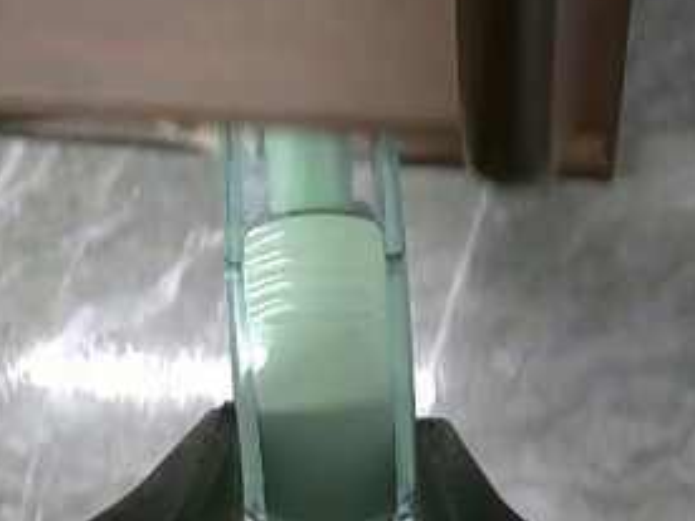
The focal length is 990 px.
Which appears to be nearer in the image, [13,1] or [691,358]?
[13,1]

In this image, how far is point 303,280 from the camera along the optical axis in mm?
132

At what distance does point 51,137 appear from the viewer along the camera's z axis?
0.701 ft

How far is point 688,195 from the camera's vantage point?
181 mm

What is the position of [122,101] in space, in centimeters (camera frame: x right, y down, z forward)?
(-2.4, -1.7, 10.9)

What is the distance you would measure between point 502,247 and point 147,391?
0.284ft

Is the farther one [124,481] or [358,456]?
[124,481]

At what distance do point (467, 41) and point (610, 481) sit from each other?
0.131 meters

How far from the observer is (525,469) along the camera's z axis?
20.1 centimetres

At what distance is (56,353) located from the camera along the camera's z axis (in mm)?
226

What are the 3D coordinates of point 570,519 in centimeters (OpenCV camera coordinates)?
(4.6, 5.4, 20.1)

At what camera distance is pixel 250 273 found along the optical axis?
13.4 centimetres

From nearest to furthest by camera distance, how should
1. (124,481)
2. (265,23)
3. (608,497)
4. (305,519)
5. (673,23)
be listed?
1. (265,23)
2. (305,519)
3. (673,23)
4. (608,497)
5. (124,481)

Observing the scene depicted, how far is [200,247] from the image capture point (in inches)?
8.27

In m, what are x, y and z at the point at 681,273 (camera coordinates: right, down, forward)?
(0.063, 0.002, 0.185)

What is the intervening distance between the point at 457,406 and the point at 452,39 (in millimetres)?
119

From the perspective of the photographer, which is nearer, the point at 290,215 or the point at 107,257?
the point at 290,215

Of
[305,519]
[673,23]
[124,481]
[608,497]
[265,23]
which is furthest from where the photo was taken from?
[124,481]

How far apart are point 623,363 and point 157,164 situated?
0.338 feet

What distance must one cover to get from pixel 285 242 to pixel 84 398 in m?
0.113

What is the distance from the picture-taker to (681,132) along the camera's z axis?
0.588ft

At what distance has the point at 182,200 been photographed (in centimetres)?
20.9
